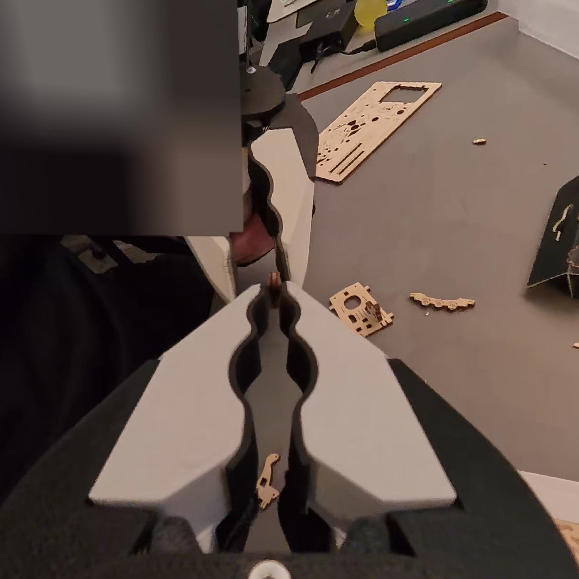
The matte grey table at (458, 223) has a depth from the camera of 30.5 centimeters.
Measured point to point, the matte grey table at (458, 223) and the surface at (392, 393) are 25.6 centimeters apart.
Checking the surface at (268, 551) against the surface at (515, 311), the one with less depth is the surface at (268, 551).
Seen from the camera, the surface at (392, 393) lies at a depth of 8.4 centimeters.
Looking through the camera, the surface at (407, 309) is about 27.2 centimeters away.
